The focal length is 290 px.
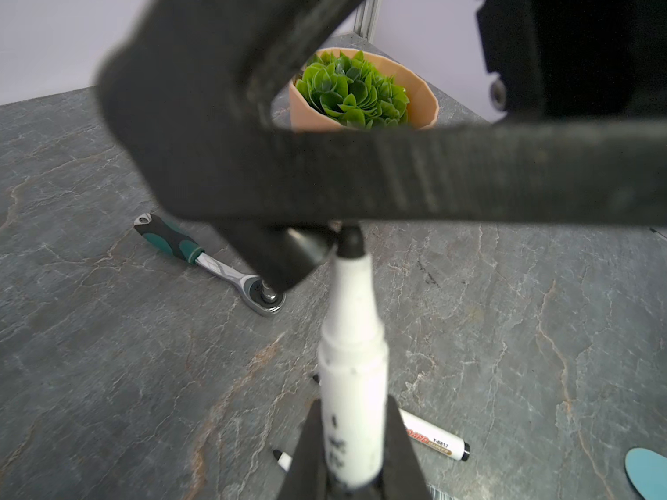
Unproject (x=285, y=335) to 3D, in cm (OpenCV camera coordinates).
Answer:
(-4.0, 6.8, 25.5)

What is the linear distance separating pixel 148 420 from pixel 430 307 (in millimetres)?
245

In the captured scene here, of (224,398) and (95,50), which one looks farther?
(95,50)

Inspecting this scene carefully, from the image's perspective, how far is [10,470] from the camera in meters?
0.186

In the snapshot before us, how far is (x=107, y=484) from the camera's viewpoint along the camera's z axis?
0.618 ft

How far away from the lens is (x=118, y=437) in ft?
0.661

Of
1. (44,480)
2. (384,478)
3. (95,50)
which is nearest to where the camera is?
(384,478)

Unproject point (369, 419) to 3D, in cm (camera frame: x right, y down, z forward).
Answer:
(0.8, 3.3, 6.2)

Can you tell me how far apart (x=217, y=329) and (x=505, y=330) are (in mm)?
271

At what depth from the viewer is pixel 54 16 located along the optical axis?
0.350 metres

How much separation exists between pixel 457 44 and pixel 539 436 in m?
0.602

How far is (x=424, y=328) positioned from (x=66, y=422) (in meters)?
0.275

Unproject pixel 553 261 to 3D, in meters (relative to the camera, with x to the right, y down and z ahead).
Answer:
(0.271, 0.013, 0.354)

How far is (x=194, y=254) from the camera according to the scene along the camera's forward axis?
0.269 m

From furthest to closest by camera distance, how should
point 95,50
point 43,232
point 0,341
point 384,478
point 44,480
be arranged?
point 95,50 > point 43,232 > point 0,341 > point 44,480 > point 384,478

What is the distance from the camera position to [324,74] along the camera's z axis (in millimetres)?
255

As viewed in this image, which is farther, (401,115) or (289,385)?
(401,115)

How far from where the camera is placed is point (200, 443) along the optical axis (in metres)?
0.206

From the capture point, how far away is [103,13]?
37.6 cm

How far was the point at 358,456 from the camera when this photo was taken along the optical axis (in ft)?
0.211

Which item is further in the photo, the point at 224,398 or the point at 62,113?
the point at 62,113

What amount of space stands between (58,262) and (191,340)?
0.134 m

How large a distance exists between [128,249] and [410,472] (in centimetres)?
29.4
